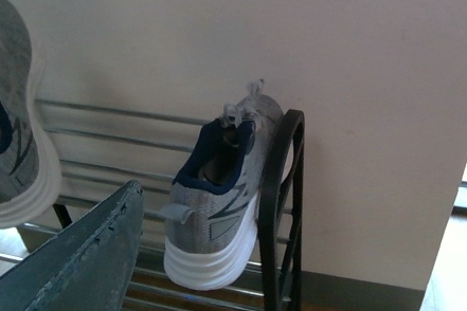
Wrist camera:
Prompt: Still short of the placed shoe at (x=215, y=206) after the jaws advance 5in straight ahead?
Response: yes

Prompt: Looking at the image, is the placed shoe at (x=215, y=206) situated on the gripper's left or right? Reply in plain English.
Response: In the photo, the placed shoe at (x=215, y=206) is found to the left of the gripper.

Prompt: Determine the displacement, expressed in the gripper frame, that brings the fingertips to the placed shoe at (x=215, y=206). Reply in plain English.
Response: Using the gripper's own axes, the move from the fingertips to the placed shoe at (x=215, y=206) is 2.8in to the left, 8.1in down and 8.1in forward.

